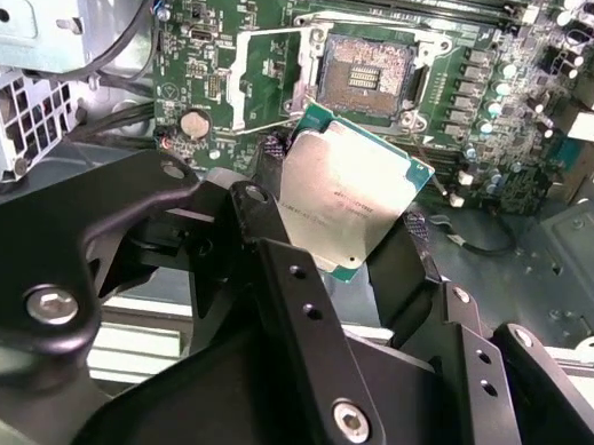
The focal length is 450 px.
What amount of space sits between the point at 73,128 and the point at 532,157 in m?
0.34

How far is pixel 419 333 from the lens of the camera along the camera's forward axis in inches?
4.49

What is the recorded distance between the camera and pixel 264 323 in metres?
0.08

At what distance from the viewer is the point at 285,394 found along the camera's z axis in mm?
67

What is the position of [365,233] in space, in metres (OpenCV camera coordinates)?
(0.023, 0.004, 0.152)

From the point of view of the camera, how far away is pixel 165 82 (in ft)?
1.04

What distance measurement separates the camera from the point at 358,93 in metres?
0.31

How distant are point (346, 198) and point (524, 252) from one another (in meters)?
0.23

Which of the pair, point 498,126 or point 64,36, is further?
point 498,126

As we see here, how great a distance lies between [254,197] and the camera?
0.379 feet

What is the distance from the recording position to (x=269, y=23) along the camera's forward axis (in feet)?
0.95

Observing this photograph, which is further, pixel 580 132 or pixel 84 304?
pixel 580 132

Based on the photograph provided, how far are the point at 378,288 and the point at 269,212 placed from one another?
5.5 cm

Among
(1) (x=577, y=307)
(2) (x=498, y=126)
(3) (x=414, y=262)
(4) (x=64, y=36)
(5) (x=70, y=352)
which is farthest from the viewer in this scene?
(2) (x=498, y=126)

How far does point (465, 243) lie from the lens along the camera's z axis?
0.33 m

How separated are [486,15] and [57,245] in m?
0.29

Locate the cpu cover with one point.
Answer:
(238, 85)

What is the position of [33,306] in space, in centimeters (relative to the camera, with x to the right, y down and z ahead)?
(-3.5, 1.1, 6.1)

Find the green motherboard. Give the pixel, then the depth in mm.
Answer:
(203,22), 292 mm
